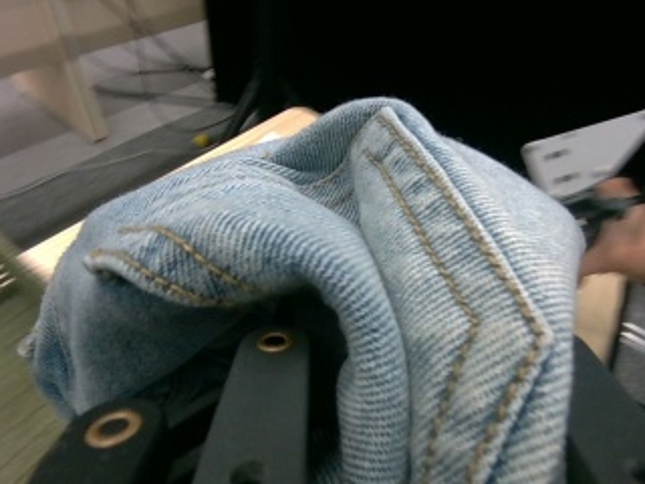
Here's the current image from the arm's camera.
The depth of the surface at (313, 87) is 5 feet.
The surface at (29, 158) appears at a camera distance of 5 feet.
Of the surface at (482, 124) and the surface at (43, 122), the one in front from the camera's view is the surface at (482, 124).
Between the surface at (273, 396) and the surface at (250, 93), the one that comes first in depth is the surface at (273, 396).
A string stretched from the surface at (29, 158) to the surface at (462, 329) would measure 6 feet.
